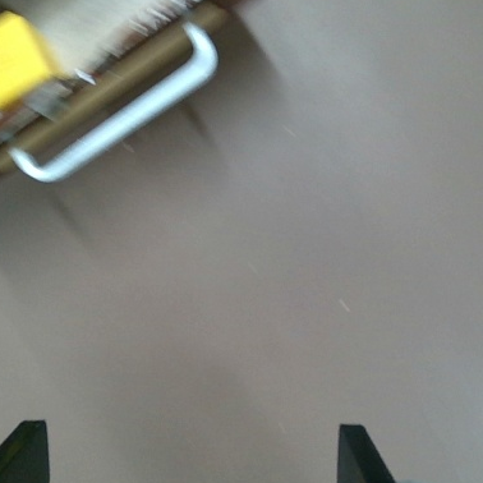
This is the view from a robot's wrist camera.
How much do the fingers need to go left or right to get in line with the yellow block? 0.148 metres to the left
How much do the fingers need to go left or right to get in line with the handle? 0.016 metres to the left
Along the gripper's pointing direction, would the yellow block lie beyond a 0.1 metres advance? yes
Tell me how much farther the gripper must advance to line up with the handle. 0.223 metres
